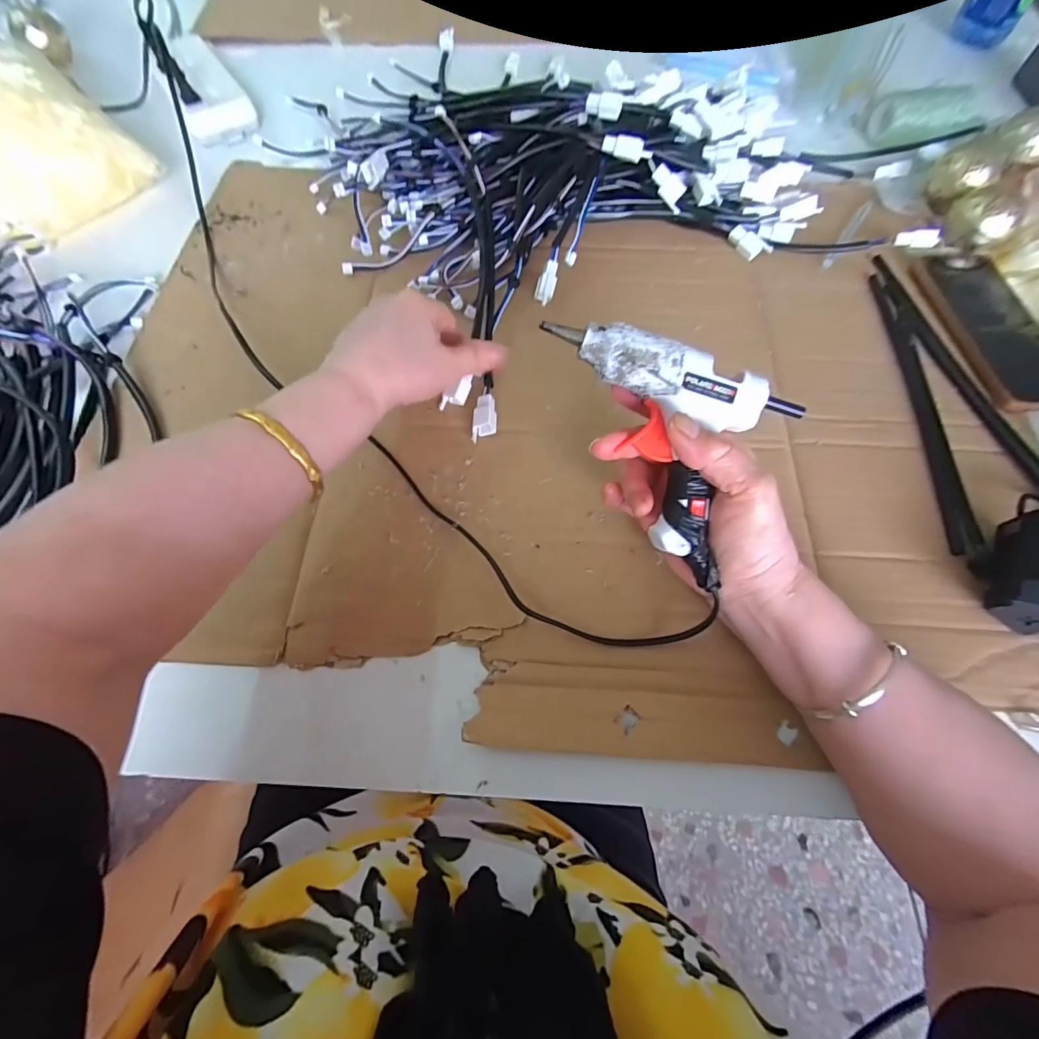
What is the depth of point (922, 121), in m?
0.498
